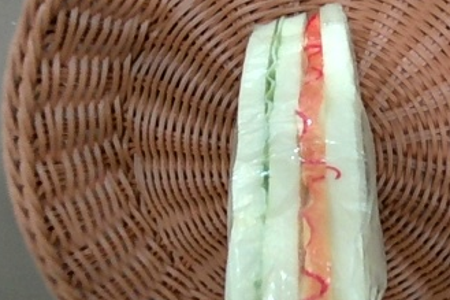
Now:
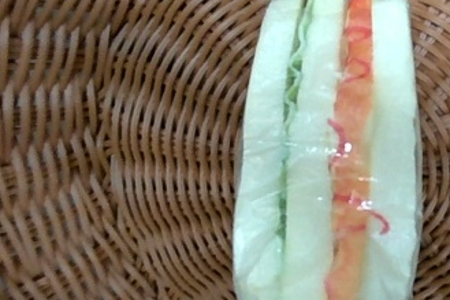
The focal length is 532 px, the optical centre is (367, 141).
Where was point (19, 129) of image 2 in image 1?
[67, 135]
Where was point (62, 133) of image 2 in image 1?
[97, 138]
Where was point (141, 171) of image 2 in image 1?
[158, 165]
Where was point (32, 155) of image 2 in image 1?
[76, 155]
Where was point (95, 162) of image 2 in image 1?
[121, 160]
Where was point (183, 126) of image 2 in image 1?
[190, 128]
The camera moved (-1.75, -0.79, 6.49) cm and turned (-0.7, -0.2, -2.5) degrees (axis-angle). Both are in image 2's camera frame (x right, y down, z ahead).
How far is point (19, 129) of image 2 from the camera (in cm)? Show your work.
In image 1: (67, 135)
Lens distortion: small
Without the rotation = (67, 135) rotated by (0.7, 0.2, 2.5) degrees = (70, 115)
Disparity in x = 70 - 19 = 51 px
Pixels from centre = 70 - 367 = -297 px
Depth = (focal length × move right - pixels from centre × move ahead) / disparity = (532 × (-1.75) - (-297) × 6.49) / 51 = (-931 - (-1927.53)) / 51 = 996.53 / 51 = 19.5 cm
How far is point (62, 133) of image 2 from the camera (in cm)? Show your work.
In image 1: (97, 138)
Lens distortion: small
Without the rotation = (97, 138) rotated by (0.7, 0.2, 2.5) degrees = (100, 120)
Disparity in x = 100 - 62 = 38 px
Pixels from centre = 100 - 367 = -267 px
Depth = (focal length × move right - pixels from centre × move ahead) / disparity = (532 × (-1.75) - (-267) × 6.49) / 38 = (-931 - (-1732.83)) / 38 = 801.83 / 38 = 21.1 cm
